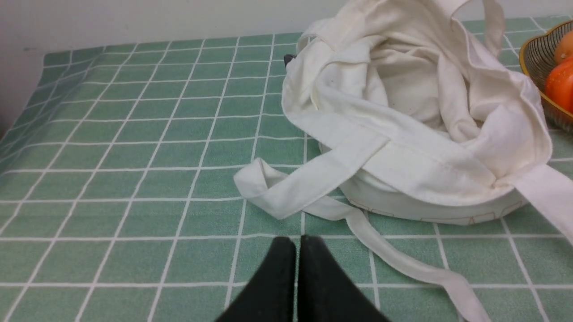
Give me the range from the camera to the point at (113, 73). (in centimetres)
Maybe 49.3 cm.
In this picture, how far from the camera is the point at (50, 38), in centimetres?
Roughly 55.4 cm.
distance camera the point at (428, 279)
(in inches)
Depth: 10.1 in.
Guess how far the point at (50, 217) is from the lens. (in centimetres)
32.0 cm.
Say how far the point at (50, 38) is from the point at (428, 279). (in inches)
It comes to 22.3 in.
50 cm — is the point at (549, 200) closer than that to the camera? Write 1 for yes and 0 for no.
1
